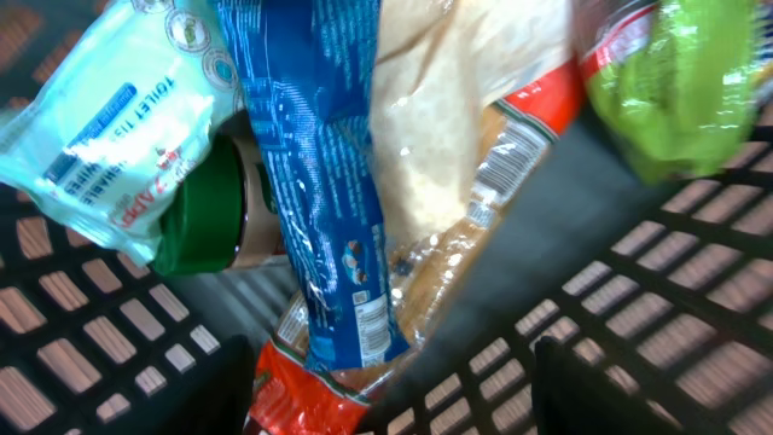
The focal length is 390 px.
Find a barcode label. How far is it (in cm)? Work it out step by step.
Position in the image: (509, 163)
Endpoints: (483, 197), (533, 127)
Apparent size = sqrt((533 - 483)**2 + (197 - 127)**2) = 86 px
Real size ~ 4.6 cm
Depth = focal length * real size / apparent size = 390 * 4.6 / 86 = 20.9 cm
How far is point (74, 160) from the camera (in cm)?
14.0
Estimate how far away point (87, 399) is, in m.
0.168
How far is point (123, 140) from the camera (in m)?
0.140
